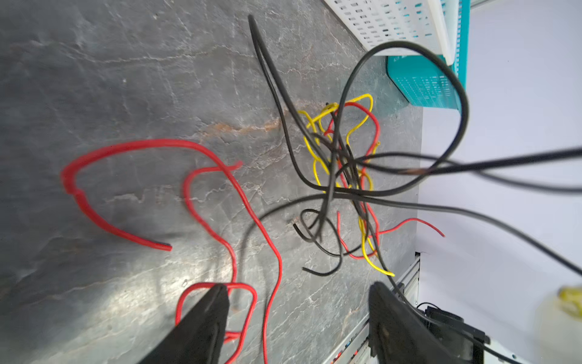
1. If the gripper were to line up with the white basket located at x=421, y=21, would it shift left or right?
right
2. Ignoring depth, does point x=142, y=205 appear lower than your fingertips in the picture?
no
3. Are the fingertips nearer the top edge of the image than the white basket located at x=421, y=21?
no
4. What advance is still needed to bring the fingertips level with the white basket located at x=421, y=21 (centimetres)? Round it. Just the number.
19
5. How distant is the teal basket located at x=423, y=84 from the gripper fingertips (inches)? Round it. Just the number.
17
